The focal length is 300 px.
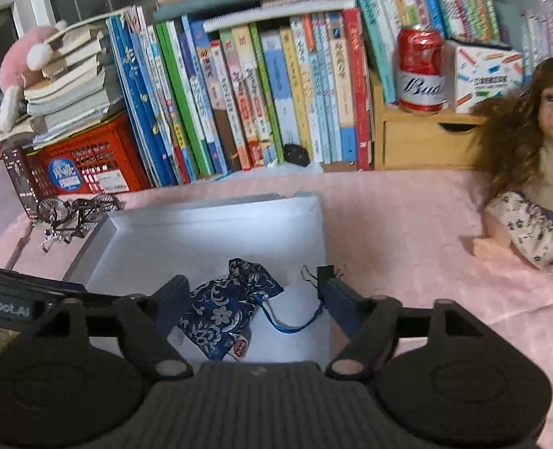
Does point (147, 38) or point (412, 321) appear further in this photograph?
point (147, 38)

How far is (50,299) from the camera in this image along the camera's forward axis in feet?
0.33

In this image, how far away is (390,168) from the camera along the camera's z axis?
0.42 m

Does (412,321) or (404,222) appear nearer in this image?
(412,321)

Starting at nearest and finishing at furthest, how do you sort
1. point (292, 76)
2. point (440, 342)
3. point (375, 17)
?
point (440, 342)
point (375, 17)
point (292, 76)

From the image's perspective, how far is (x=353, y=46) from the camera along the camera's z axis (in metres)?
0.32

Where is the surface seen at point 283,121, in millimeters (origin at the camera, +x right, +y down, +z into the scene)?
(12, -157, 442)

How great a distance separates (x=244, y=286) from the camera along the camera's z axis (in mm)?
259

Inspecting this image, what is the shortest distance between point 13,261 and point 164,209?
330 millimetres

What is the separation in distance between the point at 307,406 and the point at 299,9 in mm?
401

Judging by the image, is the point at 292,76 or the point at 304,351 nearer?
the point at 304,351

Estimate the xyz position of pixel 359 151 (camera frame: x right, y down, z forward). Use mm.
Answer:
(120, -104, 414)

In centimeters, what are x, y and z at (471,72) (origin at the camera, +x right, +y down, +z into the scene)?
(26.5, -19.7, 30.3)

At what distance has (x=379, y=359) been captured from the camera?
0.209 feet

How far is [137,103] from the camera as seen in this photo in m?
0.39

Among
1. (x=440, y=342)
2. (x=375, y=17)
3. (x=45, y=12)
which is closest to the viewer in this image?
(x=440, y=342)

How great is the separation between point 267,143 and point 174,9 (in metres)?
0.25

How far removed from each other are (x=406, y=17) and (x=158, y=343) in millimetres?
461

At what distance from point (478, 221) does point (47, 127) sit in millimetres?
677

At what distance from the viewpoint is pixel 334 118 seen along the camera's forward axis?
0.42 m

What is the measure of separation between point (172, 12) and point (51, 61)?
0.24 metres

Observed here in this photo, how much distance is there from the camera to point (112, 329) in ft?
0.26

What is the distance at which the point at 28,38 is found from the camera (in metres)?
0.32
